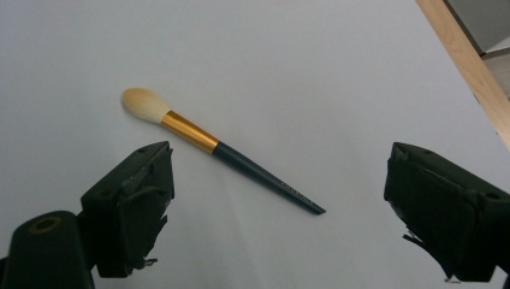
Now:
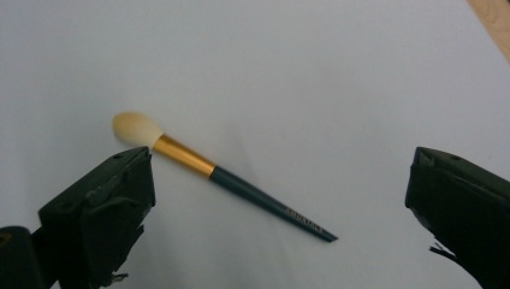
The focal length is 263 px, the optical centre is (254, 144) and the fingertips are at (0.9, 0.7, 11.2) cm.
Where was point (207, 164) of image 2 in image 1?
[210, 140]
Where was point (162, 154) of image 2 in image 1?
[169, 127]
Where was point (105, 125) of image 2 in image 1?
[113, 99]
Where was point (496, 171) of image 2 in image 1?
[457, 162]
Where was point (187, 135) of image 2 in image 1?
[190, 114]
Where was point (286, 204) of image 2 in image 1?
[281, 178]
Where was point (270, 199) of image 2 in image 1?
[266, 174]
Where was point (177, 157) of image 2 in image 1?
[182, 130]
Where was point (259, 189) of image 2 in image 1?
[257, 165]
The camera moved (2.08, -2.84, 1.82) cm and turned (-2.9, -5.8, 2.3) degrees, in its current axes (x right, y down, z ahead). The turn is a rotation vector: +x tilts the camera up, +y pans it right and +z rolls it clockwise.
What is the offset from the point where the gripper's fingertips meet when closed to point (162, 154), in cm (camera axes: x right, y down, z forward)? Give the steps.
Same point in image 1: (169, 127)
Lens distortion: small
With the camera's turn undone = (169, 127) rotated by (2.9, 5.8, -2.3) degrees = (196, 117)
Parallax in y = 117 − 154 = -37 px
Pixels from centre = 117 − 144 = -27 px
Depth = (focal length × move down − pixels from centre × move ahead) ÷ parallax = (263 × (-2.84) − (-27) × 1.82) ÷ (-37) = (-746.92 − (-49.14)) ÷ (-37) = -697.78 ÷ (-37) = 18.9 cm
Right of the camera = (x − centre x) × depth ÷ focal length = (162 − 254) × 18.9 ÷ 263 = -6.6 cm
Down from the camera = (y − centre y) × depth ÷ focal length = (154 − 144) × 18.9 ÷ 263 = 0.7 cm
From the fingertips = (right, down, depth) − fingertips = (-6.6, 0.7, 18.9) − (0.9, 0.7, 11.2) = (-7.5, 0.0, 7.7) cm
Between the fingers? no
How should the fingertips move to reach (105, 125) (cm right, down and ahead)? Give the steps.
Same point in image 1: (113, 99)
Lens distortion: small
With the camera's turn undone = (113, 99) rotated by (2.9, 5.8, -2.3) degrees = (143, 93)
Parallax in x = 143 − 105 = 38 px
Pixels from centre = 143 − 254 = -111 px
Depth = (focal length × move right − pixels from centre × move ahead) ÷ parallax = (263 × 2.08 − (-111) × 1.82) ÷ 38 = (547.04 − (-202.02)) ÷ 38 = 749.06 ÷ 38 = 19.7 cm
Right of the camera = (x − centre x) × depth ÷ focal length = (105 − 254) × 19.7 ÷ 263 = -11.2 cm
Down from the camera = (y − centre y) × depth ÷ focal length = (125 − 144) × 19.7 ÷ 263 = -1.4 cm
From the fingertips = (right, down, depth) − fingertips = (-11.2, -1.4, 19.7) − (0.9, 0.7, 11.2) = (-12.1, -2.1, 8.5) cm
Between the fingers? no
